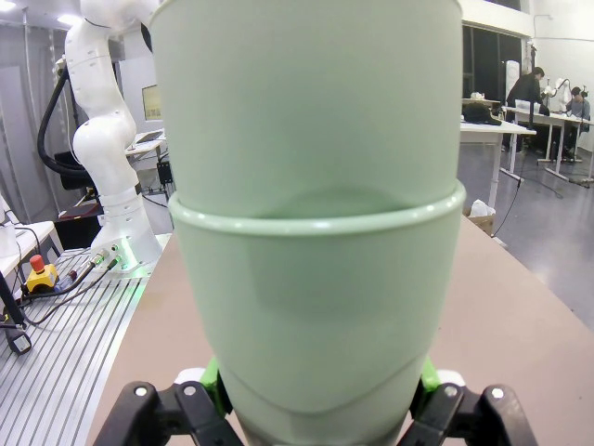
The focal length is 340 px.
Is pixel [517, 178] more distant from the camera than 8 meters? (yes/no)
No
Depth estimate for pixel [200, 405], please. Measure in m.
Around 0.08 meters
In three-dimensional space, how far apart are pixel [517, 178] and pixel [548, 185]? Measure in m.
Around 0.44 meters
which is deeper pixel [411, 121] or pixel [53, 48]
Pixel [53, 48]
